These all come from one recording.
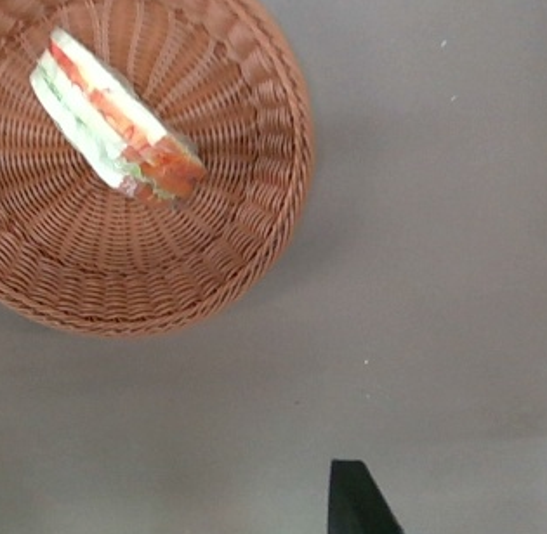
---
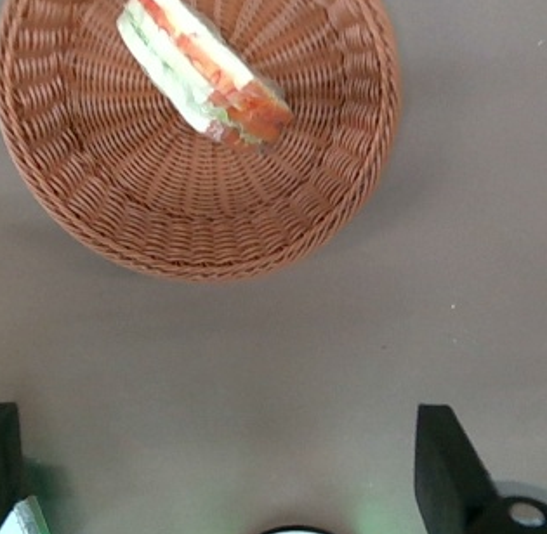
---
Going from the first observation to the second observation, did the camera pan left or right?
Left.

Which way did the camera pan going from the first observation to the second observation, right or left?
Left.

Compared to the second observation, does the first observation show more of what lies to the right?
Yes.

